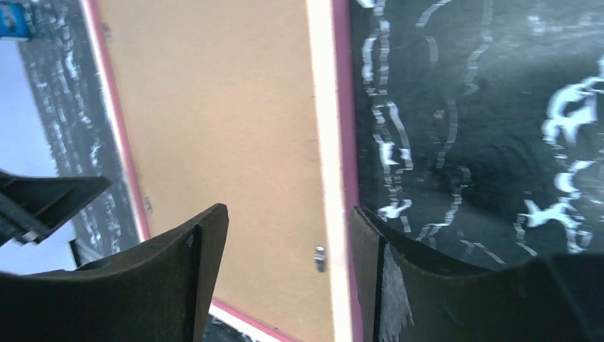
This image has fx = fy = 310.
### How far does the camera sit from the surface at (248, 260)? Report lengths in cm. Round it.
roughly 32 centimetres

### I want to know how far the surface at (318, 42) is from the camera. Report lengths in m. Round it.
roughly 0.21 metres

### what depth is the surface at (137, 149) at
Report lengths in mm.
roughly 404 millimetres

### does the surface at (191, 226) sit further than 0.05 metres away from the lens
yes

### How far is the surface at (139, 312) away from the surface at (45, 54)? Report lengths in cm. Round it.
roughly 66 centimetres

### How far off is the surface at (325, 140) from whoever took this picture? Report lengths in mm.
roughly 223 millimetres

